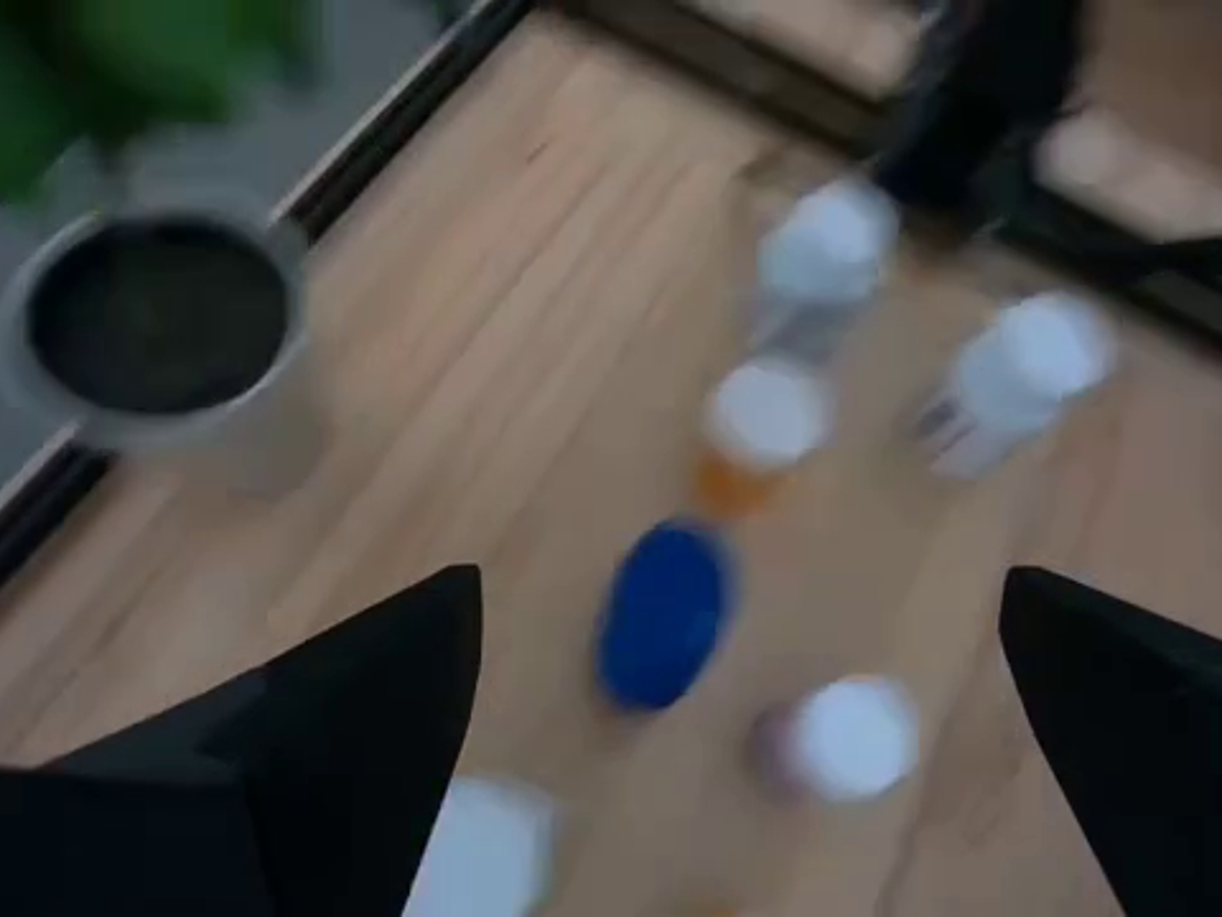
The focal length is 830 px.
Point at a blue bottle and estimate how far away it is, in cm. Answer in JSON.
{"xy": [665, 615], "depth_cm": 26.7}
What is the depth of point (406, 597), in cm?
9.3
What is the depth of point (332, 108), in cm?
60.7
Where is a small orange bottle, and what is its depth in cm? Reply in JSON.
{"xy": [767, 419], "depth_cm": 33.0}
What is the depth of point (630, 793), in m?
0.328
